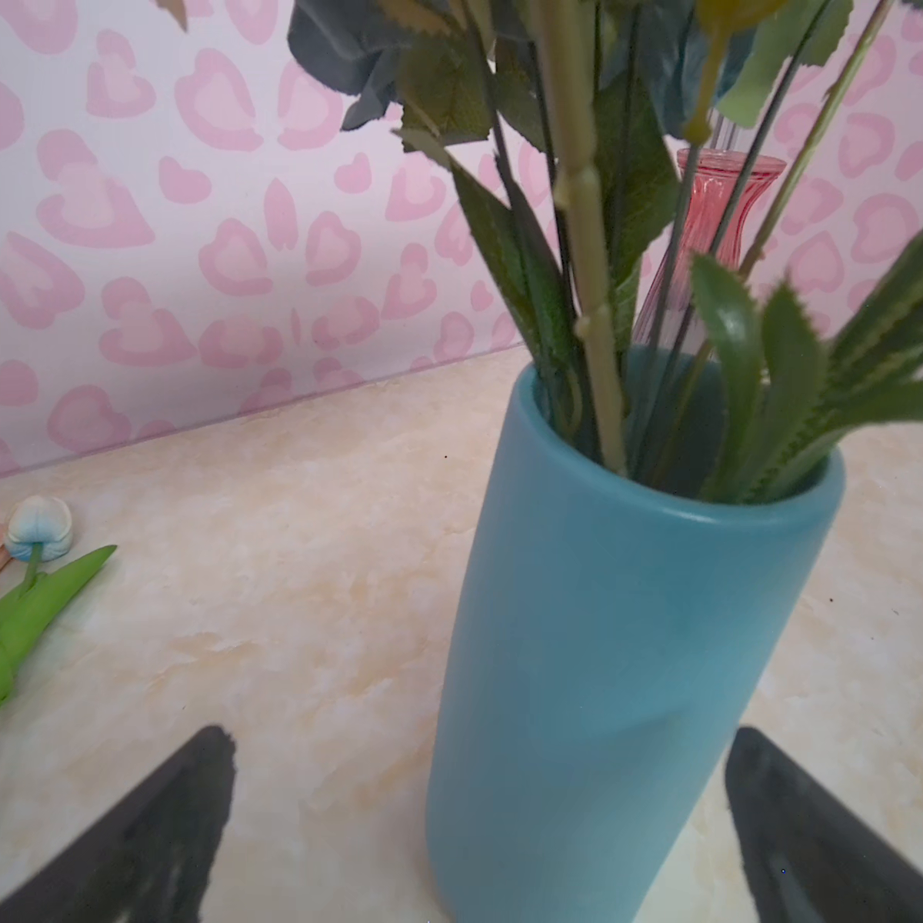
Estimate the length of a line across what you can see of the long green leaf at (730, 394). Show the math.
True span ≈ 3.2 cm
Edges: (724, 269), (735, 471)
Apparent span = √((735 − 724)² + (471 − 269)²) = 202 px
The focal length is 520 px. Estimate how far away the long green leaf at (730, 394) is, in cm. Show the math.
Distance = focal length × true span / apparent span = 520 × 3.2 / 202 = 8.2 cm
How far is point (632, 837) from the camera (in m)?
0.14
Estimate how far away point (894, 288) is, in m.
0.07
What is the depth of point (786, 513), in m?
0.09
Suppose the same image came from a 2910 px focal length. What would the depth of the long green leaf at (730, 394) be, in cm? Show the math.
Distance = focal length × true span / apparent span = 2910 × 3.2 / 202 = 46.1 cm
